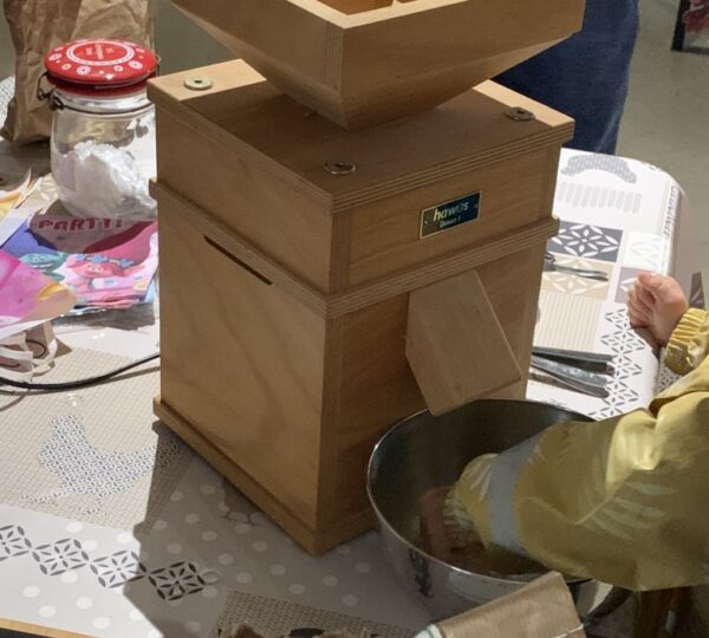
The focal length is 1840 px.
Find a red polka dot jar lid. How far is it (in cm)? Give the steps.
Pixel: (101, 66)
Endpoints: (45, 66), (156, 66)
Apparent span = 156 - 45 = 111 px
Actual span ≈ 9.8 cm
Depth = focal length · actual span / apparent span = 1840 · 9.8 / 111 = 162.5 cm
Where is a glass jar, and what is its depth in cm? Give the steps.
Pixel: (103, 128)
Endpoints: (93, 40), (110, 215)
Apparent span = √((110 - 93)² + (215 - 40)²) = 176 px
Actual span ≈ 15.8 cm
Depth = focal length · actual span / apparent span = 1840 · 15.8 / 176 = 165.2 cm
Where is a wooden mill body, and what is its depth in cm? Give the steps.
Pixel: (340, 278)
Endpoints: (216, 466), (486, 83)
Apparent span = √((486 - 216)² + (466 - 83)²) = 469 px
Actual span ≈ 33.2 cm
Depth = focal length · actual span / apparent span = 1840 · 33.2 / 469 = 130.3 cm
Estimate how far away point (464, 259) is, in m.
1.304
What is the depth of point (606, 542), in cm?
120.2
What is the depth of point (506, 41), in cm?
126.3
